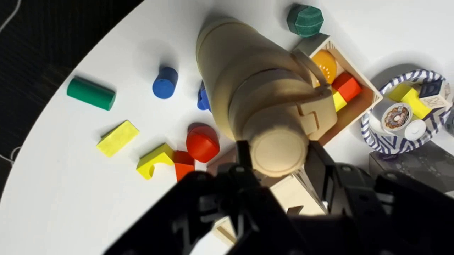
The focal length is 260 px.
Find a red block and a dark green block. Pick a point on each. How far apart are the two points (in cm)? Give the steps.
Red block: at (203, 143), depth ≈ 41.9 cm
Dark green block: at (305, 20), depth ≈ 34.8 cm
Offset across the image ≈ 22.2 cm
Depth offset = 41.9 - 34.8 = 7.1 cm
Straight-line distance = √(offset across the image² + depth offset²) = √(22.2² + 7.1²) = 23.3 cm
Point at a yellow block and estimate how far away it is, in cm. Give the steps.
Pixel: (118, 138)
Edge pixels: (101, 151), (132, 124)
Size in pixels = √((132 - 101)² + (151 - 124)²) = 41 px
Physical size ≈ 7.1 cm
Depth = focal length · physical size / size in pixels = 260 · 7.1 / 41 = 45.0 cm
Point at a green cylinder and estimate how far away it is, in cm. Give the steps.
Pixel: (91, 93)
Edge pixels: (87, 103), (95, 83)
Size in pixels = √((95 - 87)² + (103 - 83)²) = 22 px
Physical size ≈ 3.3 cm
Depth = focal length · physical size / size in pixels = 260 · 3.3 / 22 = 39.0 cm
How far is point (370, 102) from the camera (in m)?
0.395
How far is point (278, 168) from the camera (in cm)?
16.5
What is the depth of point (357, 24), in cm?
39.5
